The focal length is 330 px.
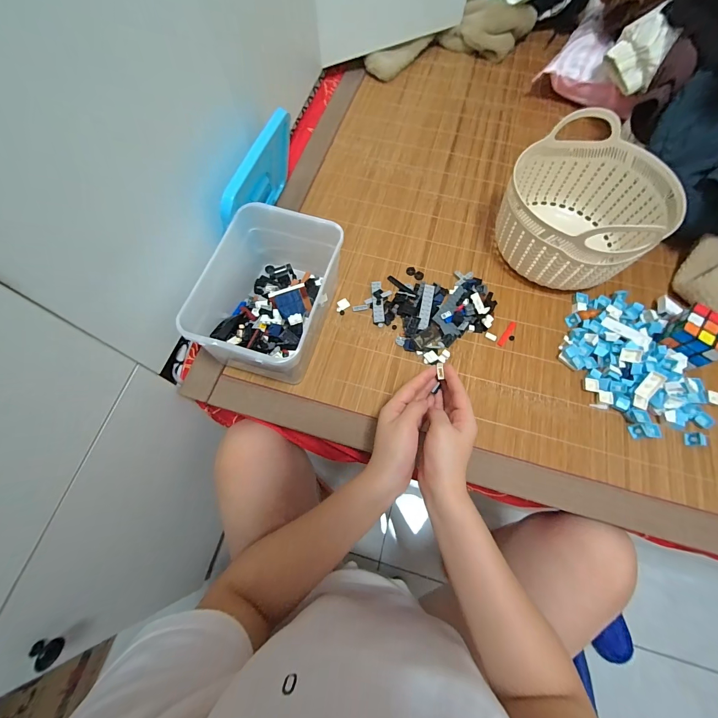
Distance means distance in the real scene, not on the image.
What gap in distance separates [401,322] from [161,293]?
33.9 centimetres

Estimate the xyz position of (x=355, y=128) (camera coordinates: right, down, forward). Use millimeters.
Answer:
(-8, -487, 693)

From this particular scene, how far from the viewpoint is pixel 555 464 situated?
0.433m

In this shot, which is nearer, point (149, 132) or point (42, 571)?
point (42, 571)

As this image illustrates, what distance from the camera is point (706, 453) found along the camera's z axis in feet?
1.433

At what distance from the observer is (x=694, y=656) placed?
73.6 centimetres

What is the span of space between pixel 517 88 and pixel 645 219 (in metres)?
0.459

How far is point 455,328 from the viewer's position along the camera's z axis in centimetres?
50.0

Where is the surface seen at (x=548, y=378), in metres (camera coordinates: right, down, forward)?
(0.276, 0.028, 0.478)

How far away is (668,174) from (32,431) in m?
0.840

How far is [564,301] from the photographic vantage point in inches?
20.81

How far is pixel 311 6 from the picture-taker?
2.011ft

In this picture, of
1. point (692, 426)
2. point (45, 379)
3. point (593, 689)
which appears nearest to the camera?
point (45, 379)

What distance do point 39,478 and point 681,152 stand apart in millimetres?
921

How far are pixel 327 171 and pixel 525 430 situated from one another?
1.901 feet

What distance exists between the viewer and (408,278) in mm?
547

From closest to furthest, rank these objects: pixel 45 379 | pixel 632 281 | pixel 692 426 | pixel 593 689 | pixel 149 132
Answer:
pixel 45 379 < pixel 149 132 < pixel 692 426 < pixel 632 281 < pixel 593 689

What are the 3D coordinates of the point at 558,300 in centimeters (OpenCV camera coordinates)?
(32.1, -9.4, 52.9)

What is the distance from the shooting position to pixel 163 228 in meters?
0.429

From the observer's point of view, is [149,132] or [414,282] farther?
[414,282]

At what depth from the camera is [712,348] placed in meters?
0.436

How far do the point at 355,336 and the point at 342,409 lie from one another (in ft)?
0.386

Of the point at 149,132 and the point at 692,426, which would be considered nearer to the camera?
the point at 149,132
